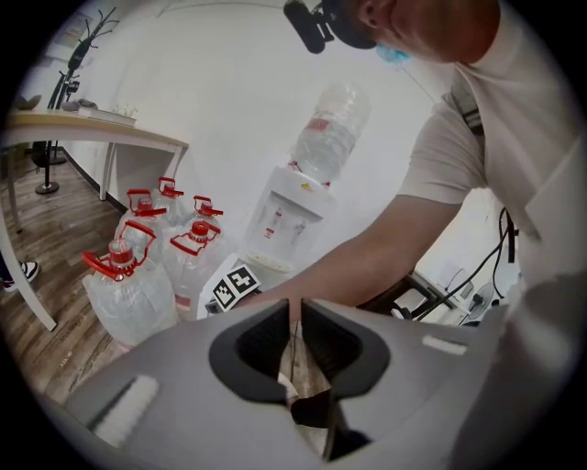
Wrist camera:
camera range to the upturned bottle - 50.1 cm
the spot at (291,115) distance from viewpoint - 66.6 cm
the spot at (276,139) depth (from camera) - 70.7 cm
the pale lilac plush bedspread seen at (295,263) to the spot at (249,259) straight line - no pale lilac plush bedspread in view
